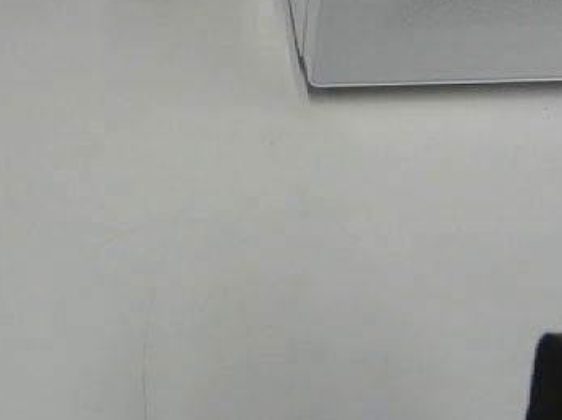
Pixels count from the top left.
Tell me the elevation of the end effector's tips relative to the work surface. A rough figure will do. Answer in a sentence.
The fingertips are 24 centimeters off the work surface.
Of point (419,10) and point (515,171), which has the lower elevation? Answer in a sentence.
The one that's lower is point (515,171).
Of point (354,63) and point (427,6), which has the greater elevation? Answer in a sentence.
The one that's higher is point (427,6).
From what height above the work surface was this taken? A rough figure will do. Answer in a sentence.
The camera is 35 centimeters above the work surface.
